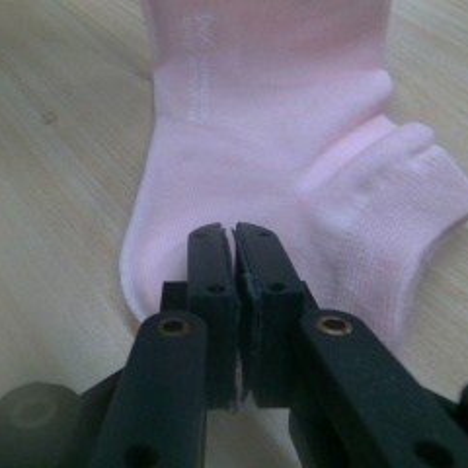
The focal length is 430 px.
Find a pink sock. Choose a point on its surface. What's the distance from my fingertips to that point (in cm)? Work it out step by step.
Where the fingertips would meet: at (225, 258), depth ≈ 11.2 cm
Pink sock: at (279, 155), depth ≈ 13.0 cm
Ahead = object depth − fingertip depth = 13.0 − 11.2 = 1.8 cm
Right of the fingertips ≈ 1.8 cm
Down from the fingertips ≈ -3.1 cm
Total distance = √(ahead² + right² + down²) = √(1.8² + 1.8² + (-3.1)²) = 4.0 cm
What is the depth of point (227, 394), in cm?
7.4
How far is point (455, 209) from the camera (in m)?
0.100
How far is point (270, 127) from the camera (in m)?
0.139
